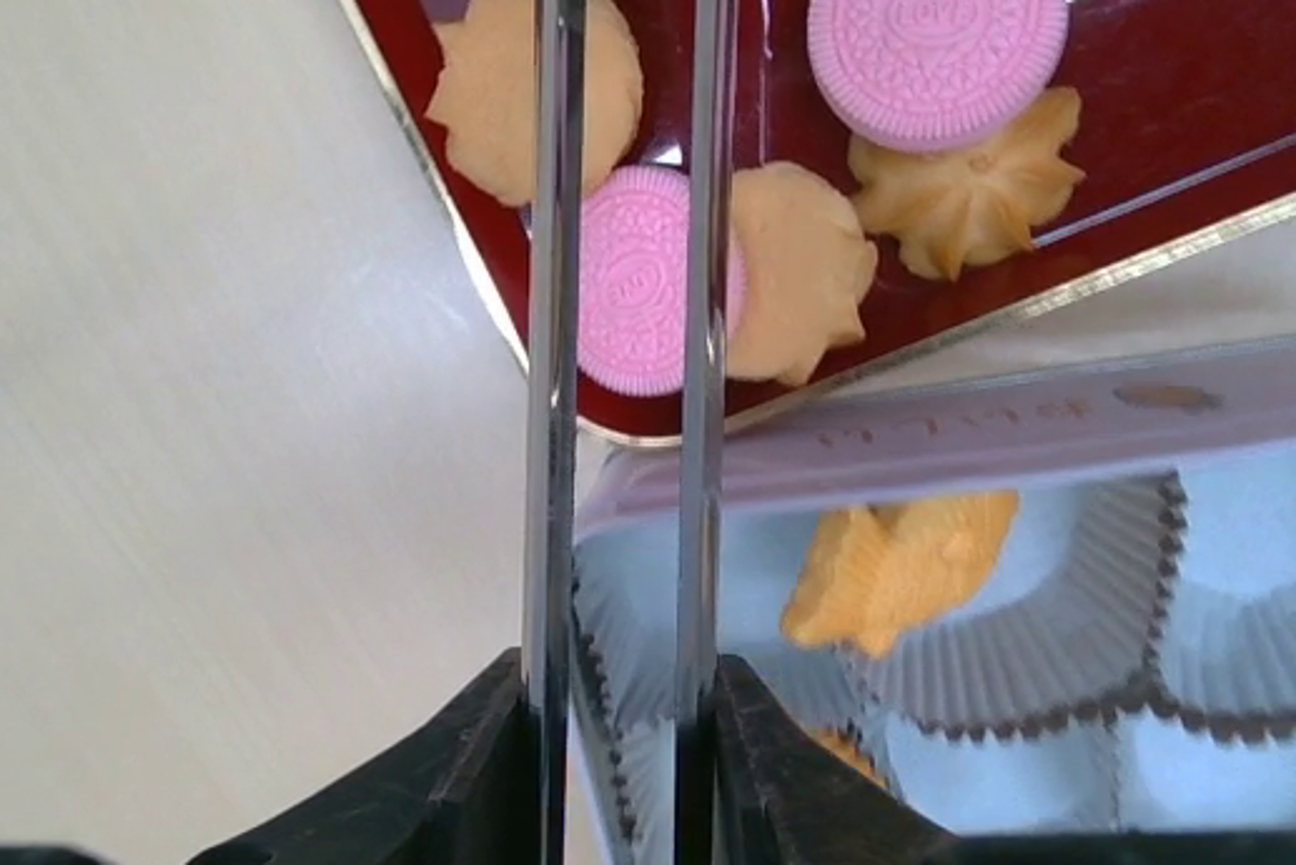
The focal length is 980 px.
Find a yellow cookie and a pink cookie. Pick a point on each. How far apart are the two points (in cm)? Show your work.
Yellow cookie: pixel (888, 570), depth ~ 18.8 cm
Pink cookie: pixel (933, 38), depth ~ 17.6 cm
Gap across the image ~ 9.6 cm
Depth gap = 18.8 - 17.6 = 1.2 cm
Straight-line distance = sqrt(gap across the image**2 + depth gap**2) = sqrt(9.6**2 + 1.2**2) = 9.7 cm
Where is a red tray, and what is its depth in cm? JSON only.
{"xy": [1262, 81], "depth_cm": 18.3}
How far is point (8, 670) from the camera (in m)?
0.279
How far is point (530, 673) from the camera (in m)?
0.129
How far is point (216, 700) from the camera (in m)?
0.273
